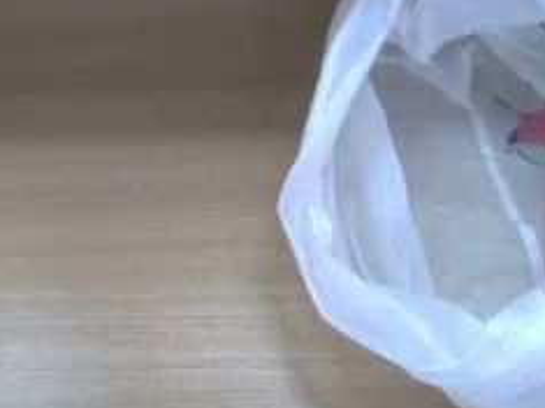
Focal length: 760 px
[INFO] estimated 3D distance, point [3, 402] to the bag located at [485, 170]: 15 inches
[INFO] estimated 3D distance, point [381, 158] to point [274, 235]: 3 inches
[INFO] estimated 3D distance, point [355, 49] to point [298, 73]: 5 inches
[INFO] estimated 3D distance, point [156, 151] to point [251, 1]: 8 inches
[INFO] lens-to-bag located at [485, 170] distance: 23 inches
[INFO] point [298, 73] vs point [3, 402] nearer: point [3, 402]
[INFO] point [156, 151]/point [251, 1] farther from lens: point [251, 1]
